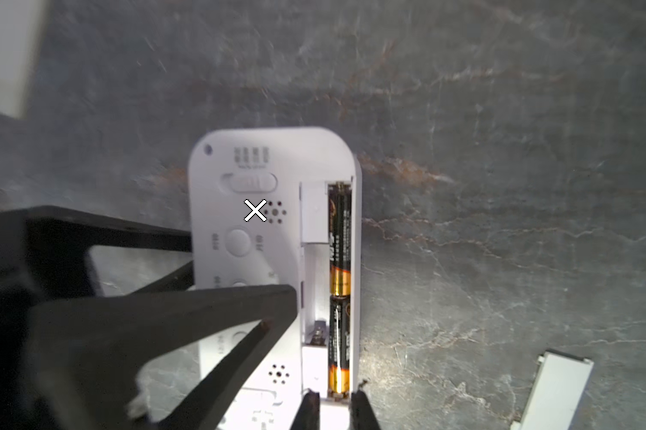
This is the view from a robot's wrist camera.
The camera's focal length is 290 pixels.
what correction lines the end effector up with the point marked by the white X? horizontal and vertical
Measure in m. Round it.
Translate 0.03 meters to the left and 0.05 meters up.
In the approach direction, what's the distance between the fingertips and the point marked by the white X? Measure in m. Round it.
About 0.05 meters along the axis.
